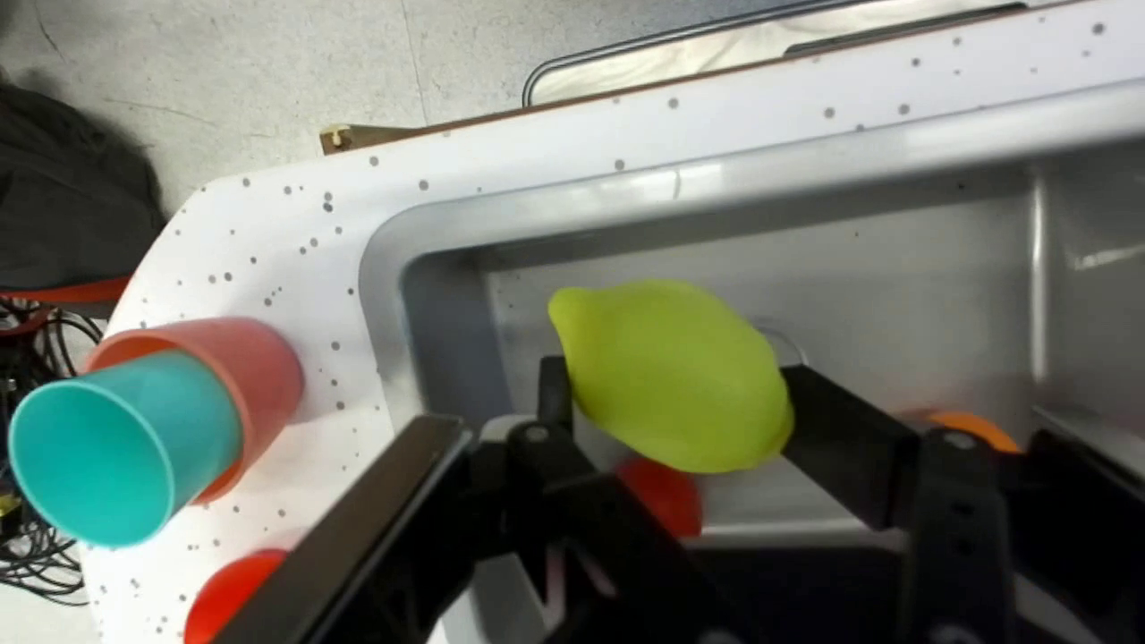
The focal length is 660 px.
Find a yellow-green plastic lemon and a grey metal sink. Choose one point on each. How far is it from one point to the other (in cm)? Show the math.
Yellow-green plastic lemon: pixel (666, 366), depth ~ 14.3 cm
Grey metal sink: pixel (876, 277), depth ~ 24.7 cm
Offset in the image plane ~ 9.8 cm
Depth offset = 24.7 - 14.3 = 10.4 cm
Total distance = sqrt(offset in the image plane**2 + depth offset**2) = sqrt(9.8**2 + 10.4**2) = 14.3 cm
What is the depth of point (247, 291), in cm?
23.3
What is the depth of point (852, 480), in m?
0.132
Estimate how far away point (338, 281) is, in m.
0.225
